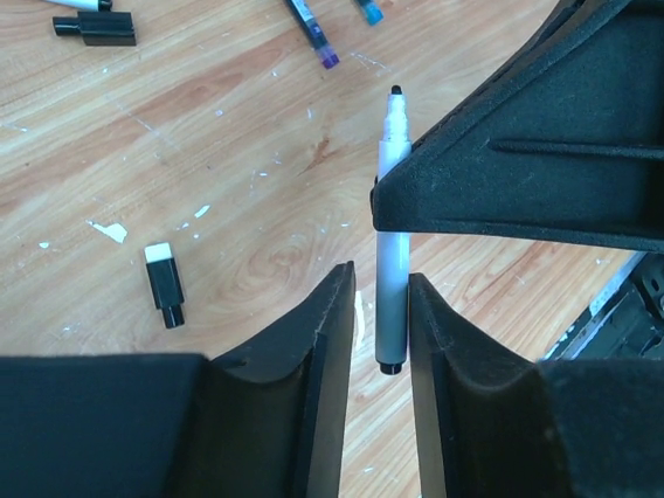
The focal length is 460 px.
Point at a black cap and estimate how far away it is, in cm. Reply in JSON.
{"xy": [99, 27], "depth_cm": 21.5}
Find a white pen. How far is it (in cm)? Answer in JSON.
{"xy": [393, 246], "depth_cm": 13.5}
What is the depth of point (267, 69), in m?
0.258
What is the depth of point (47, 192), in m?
0.210
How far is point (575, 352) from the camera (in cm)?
33.6
